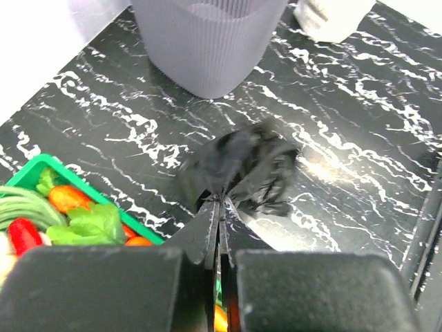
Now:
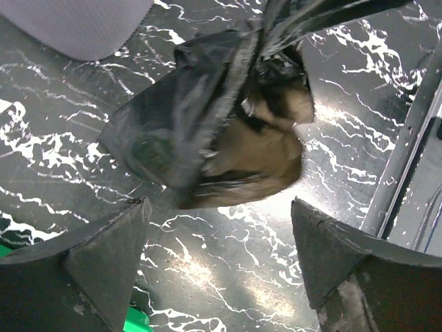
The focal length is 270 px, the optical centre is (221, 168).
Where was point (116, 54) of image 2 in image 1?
[225, 97]
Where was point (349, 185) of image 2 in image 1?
[395, 214]
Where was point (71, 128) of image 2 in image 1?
[187, 142]
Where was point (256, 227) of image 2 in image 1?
[321, 237]
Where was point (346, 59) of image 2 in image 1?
[389, 120]
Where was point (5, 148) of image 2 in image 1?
[138, 149]
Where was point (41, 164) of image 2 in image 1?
[162, 164]
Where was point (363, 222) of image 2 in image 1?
[409, 246]
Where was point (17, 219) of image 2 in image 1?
[137, 203]
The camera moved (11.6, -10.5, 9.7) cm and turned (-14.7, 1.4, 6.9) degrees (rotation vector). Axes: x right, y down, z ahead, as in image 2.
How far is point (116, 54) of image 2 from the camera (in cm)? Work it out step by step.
In image 1: (225, 97)
Lens distortion: small
Without the rotation = (225, 97) rotated by (14.7, -1.4, -6.9) degrees = (204, 16)
Disparity in x = 204 - 116 = 88 px
Pixels from centre = 204 - 221 = -17 px
Depth = (focal length * move right - pixels from centre * move ahead) / disparity = (270 * 11.6 - (-17) * 9.7) / 88 = (3132 - (-164.9)) / 88 = 3296.9 / 88 = 37.5 cm
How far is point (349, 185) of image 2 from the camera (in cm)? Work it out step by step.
In image 1: (395, 214)
Lens distortion: small
Without the rotation = (395, 214) rotated by (14.7, -1.4, -6.9) degrees = (386, 124)
Disparity in y = 124 - 185 = -61 px
Pixels from centre = 124 - 168 = -44 px
Depth = (focal length * move down - pixels from centre * move ahead) / disparity = (270 * (-10.5) - (-44) * 9.7) / (-61) = (-2835 - (-426.8)) / (-61) = -2408.2 / (-61) = 39.5 cm
